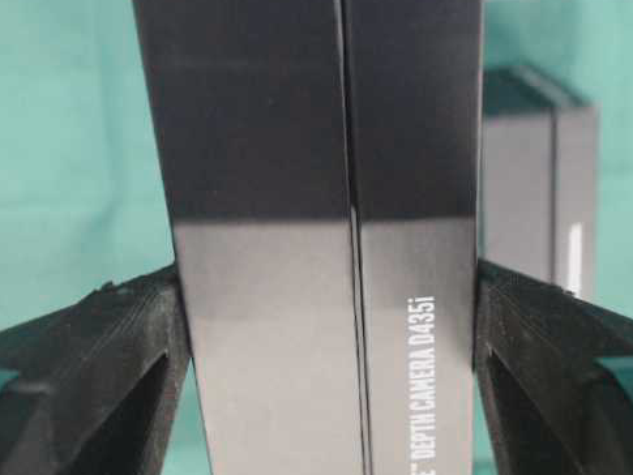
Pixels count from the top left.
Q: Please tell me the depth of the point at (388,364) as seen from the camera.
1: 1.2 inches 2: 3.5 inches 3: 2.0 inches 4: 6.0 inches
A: 4: 6.0 inches
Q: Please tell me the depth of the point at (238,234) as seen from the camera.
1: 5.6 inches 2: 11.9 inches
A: 1: 5.6 inches
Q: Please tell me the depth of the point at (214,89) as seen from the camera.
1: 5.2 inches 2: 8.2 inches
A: 1: 5.2 inches
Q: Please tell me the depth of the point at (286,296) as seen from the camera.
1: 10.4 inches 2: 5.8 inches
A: 2: 5.8 inches
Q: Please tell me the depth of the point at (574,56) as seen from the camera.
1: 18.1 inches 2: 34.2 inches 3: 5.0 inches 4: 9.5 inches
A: 1: 18.1 inches
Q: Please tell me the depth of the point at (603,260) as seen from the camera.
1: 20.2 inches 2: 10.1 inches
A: 1: 20.2 inches
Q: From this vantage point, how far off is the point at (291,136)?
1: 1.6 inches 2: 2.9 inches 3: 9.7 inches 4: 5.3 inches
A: 4: 5.3 inches
